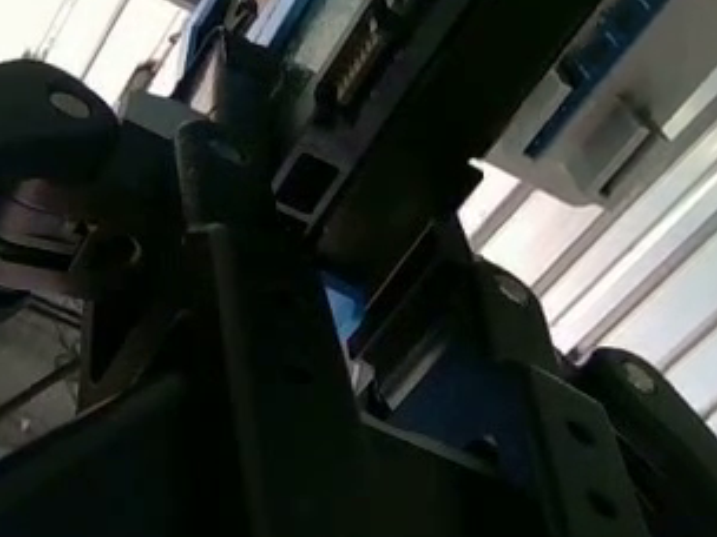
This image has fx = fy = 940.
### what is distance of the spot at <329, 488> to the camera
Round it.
roughly 0.07m

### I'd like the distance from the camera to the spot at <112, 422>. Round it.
roughly 0.08m

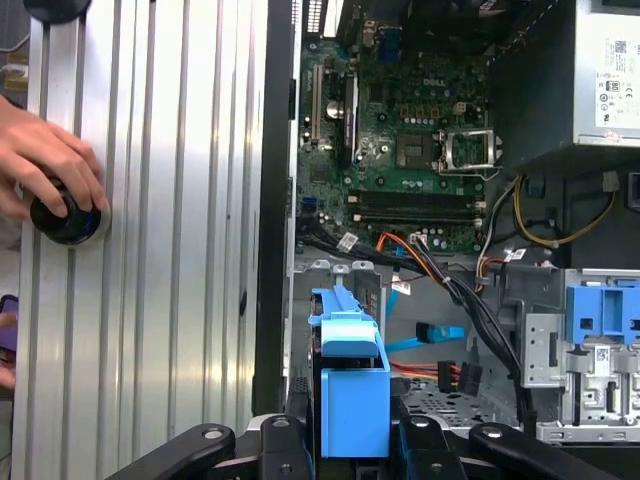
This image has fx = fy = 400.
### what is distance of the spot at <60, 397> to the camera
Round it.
roughly 0.45m

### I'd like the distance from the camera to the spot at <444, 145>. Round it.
roughly 0.46m

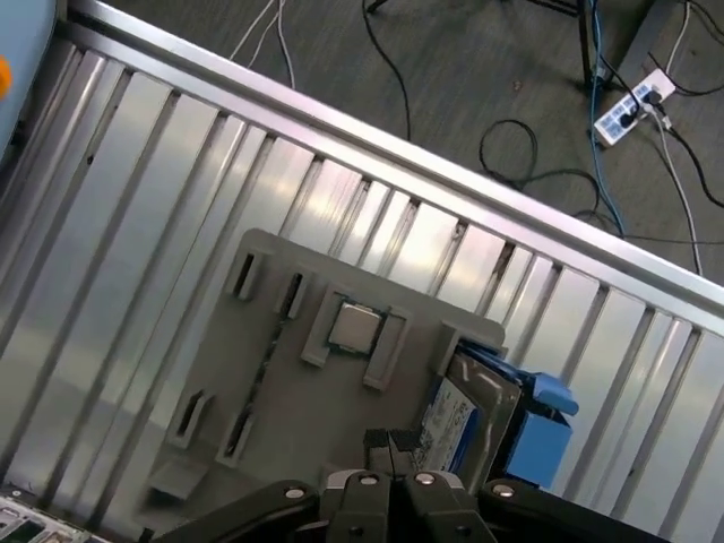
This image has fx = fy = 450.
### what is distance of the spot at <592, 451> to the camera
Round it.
roughly 0.34m

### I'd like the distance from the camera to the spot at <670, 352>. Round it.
roughly 0.34m

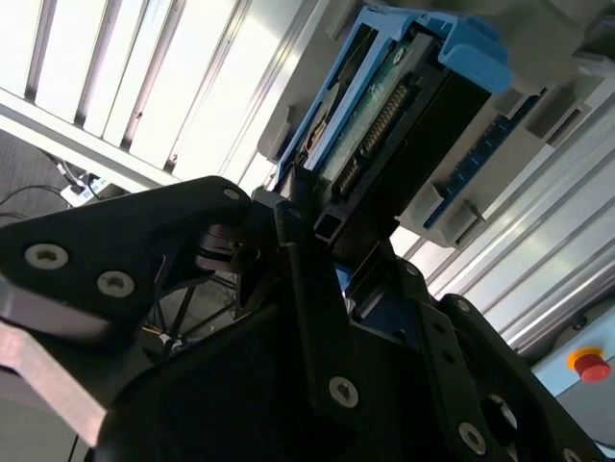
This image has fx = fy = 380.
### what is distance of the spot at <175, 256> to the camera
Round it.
roughly 0.10m

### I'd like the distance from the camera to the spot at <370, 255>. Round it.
roughly 0.13m

